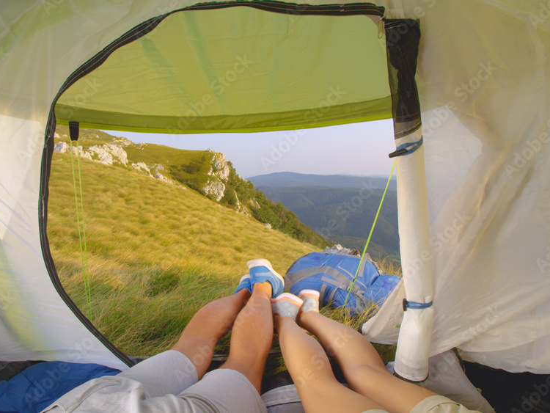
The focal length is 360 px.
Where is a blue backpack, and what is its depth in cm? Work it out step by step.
Position in the image: (339, 280)
Edges: (287, 271), (392, 289)
Size in the image = sqrt((392 - 287)**2 + (289 - 271)**2) = 107 px
True size ~ 58.0 cm
Distance from the camera = focal length * true size / size in the image = 360 * 58.0 / 107 = 195.1 cm
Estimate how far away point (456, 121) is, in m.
1.238
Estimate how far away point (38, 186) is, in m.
1.340
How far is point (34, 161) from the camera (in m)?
1.337
